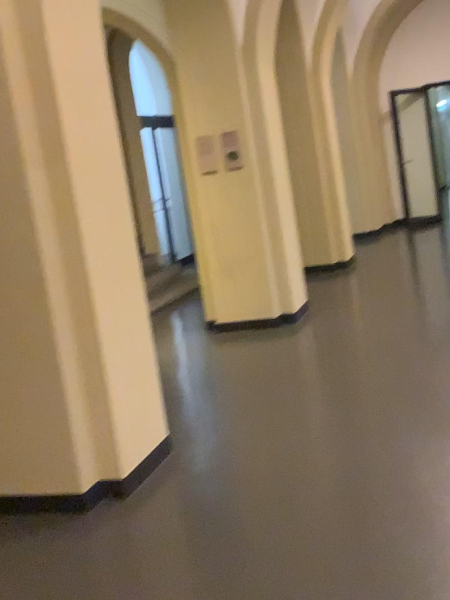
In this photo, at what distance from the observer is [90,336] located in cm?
359

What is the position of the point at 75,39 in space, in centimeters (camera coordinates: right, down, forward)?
(-68, -119, 351)

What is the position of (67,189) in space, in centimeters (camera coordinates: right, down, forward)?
(-70, -49, 347)

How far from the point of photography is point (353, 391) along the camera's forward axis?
458 centimetres

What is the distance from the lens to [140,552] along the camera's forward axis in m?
3.11

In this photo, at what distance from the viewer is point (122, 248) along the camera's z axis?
12.1 ft

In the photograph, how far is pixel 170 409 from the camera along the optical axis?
4627mm

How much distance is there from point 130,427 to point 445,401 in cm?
166

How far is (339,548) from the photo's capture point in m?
2.88

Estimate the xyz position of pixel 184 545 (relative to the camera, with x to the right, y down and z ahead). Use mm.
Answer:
(-150, 937, 3106)

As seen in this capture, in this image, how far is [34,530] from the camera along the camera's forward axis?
3468 millimetres

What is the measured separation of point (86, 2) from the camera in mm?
3563

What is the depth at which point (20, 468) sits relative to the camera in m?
3.73
